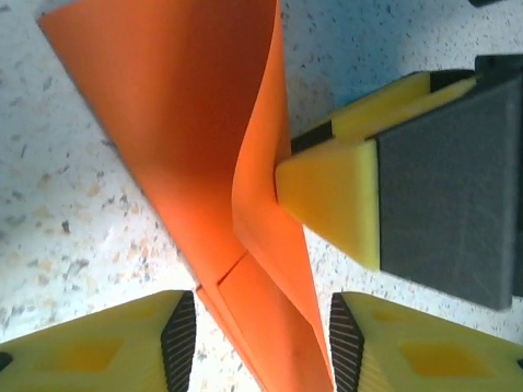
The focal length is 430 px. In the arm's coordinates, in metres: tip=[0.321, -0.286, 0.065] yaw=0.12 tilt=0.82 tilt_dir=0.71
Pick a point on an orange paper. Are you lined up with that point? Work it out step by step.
Orange paper: at (173, 55)
Where the gripper would land, going straight down: (149, 256)
Error right in the picture ≈ 0.007 m
Error up in the picture ≈ 0.063 m
Picture right, in the arm's axes = (cos(yaw), sin(yaw)) = (cos(0.12), sin(0.12)) = (0.993, 0.120)
Picture up, in the arm's axes = (-sin(yaw), cos(yaw)) = (-0.120, 0.993)
Move = error right × picture right + error up × picture up = 0.007 × (0.993, 0.120) + 0.063 × (-0.120, 0.993) = (-0.001, 0.063) m
Goal = tip + move = (0.321, -0.286) + (-0.001, 0.063) = (0.320, -0.223) m
Distance to move = √((-0.001)² + 0.063²) = 0.063 m
Lined up (within 0.02 m)? 0.063 ≥ 0.02, so no
